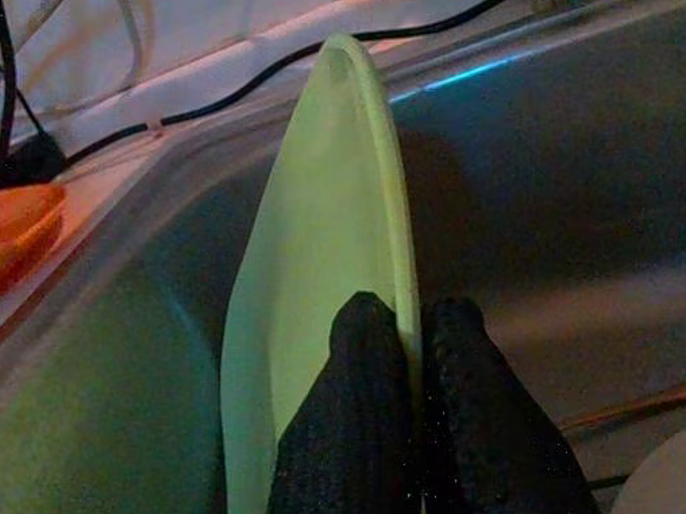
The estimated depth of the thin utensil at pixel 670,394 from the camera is twelve inches.
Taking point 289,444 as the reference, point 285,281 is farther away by six inches.
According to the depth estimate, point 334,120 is seven inches from the camera.
